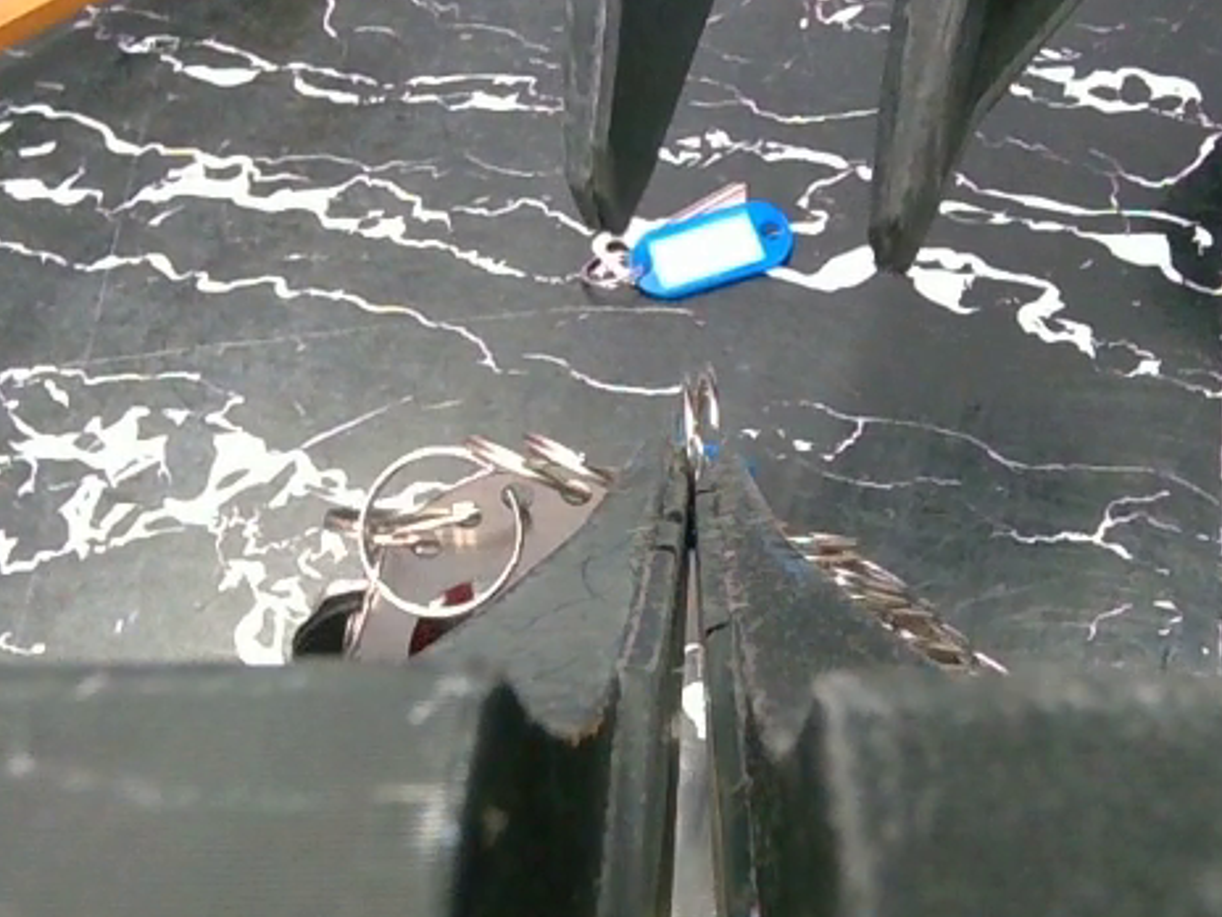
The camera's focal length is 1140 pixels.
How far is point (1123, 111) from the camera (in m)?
0.376
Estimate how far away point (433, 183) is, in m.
0.359
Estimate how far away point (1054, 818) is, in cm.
3.1
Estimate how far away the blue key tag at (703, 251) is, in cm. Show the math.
Actual size ~ 4.8 cm
Opposite edges: (634, 273), (787, 226)
Size in pixels = sqrt((787 - 634)**2 + (273 - 226)**2) = 160 px
Distance = focal length * actual size / size in pixels = 1140 * 4.8 / 160 = 34.2 cm
